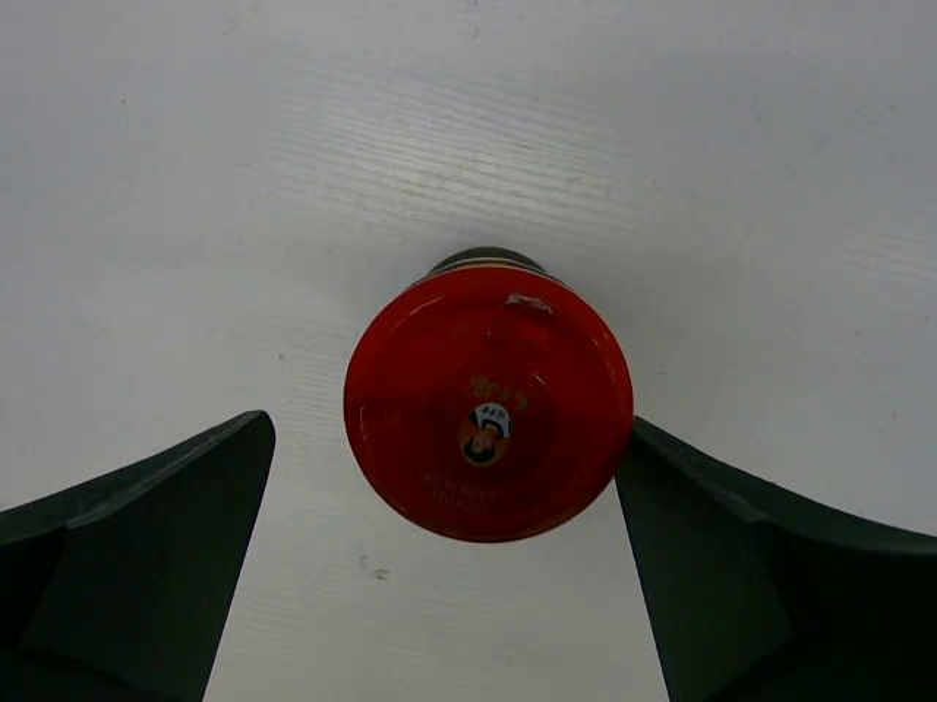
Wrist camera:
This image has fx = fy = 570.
Estimate the left/right move needed to align the gripper with the red lid located at (x=488, y=404). -> 1.1 centimetres right
